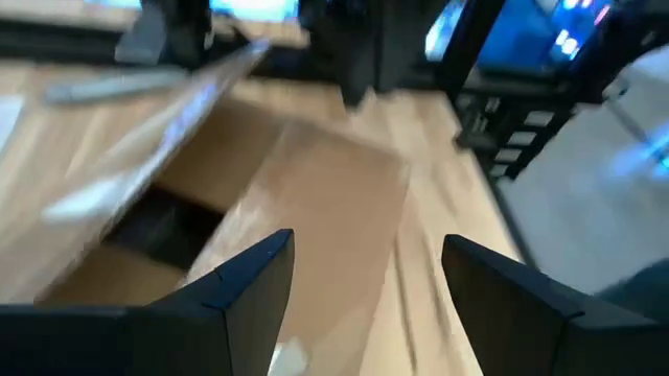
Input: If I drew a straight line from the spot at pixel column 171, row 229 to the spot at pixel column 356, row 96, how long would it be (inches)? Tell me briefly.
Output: Around 7.9 inches.
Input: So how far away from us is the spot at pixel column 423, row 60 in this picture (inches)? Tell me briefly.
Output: Its depth is about 20.0 inches.
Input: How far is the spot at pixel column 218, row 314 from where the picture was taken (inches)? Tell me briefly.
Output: It's about 2.3 inches away.
